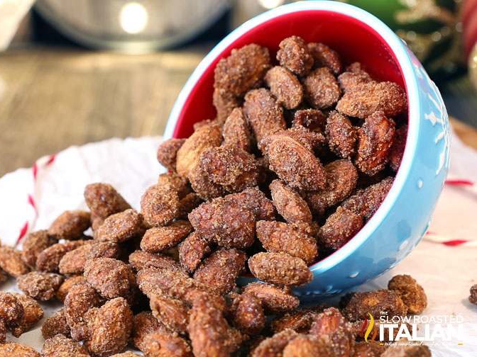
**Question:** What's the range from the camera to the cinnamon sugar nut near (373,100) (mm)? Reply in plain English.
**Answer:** The range from the camera to the cinnamon sugar nut near (373,100) is 321 mm.

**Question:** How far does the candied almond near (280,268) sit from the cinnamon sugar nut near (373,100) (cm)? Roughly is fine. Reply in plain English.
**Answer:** Measured point to point, the cinnamon sugar nut near (373,100) and the candied almond near (280,268) are 7 cm apart.

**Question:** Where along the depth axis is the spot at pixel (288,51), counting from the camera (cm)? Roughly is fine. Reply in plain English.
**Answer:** The distance between the lens and the spot at pixel (288,51) is 34 cm.

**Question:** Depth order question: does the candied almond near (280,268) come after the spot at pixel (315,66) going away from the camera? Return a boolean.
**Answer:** false

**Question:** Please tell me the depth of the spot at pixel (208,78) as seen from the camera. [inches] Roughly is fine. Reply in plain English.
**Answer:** In this image, the depth of the spot at pixel (208,78) is roughly 15 in.

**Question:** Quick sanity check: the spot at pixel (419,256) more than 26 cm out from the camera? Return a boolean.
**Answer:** true

